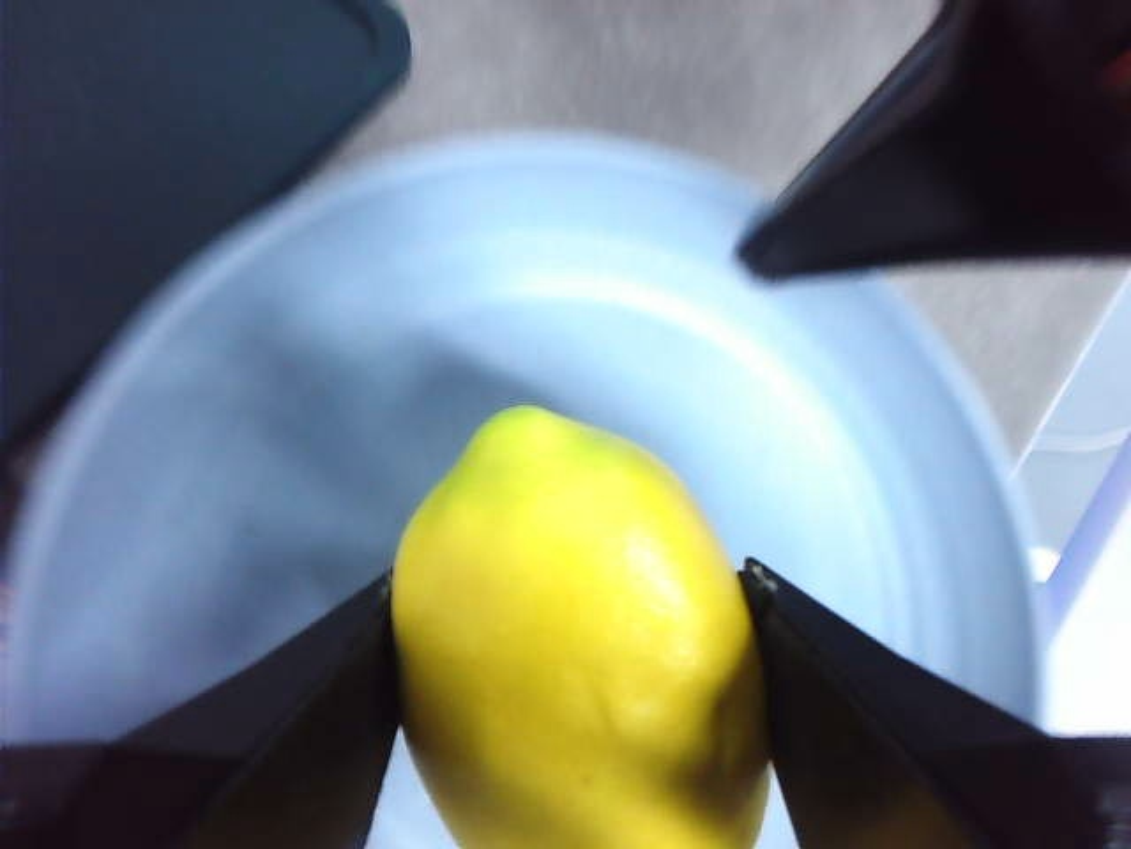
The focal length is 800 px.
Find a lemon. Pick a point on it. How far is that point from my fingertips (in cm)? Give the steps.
Where the fingertips would meet: at (578, 588), depth ≈ 13.3 cm
Lemon: at (584, 706), depth ≈ 9.8 cm
Forward = object depth - fingertip depth = 9.8 - 13.3 = -3.5 cm
Right of the fingertips ≈ 0.1 cm
Down from the fingertips ≈ 0.7 cm
Straight-line distance = √(forward² + right² + down²) = √((-3.5)² + 0.1² + 0.7²) = 3.6 cm
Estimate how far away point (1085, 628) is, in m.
0.301
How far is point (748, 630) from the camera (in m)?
0.114
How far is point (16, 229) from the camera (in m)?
0.278
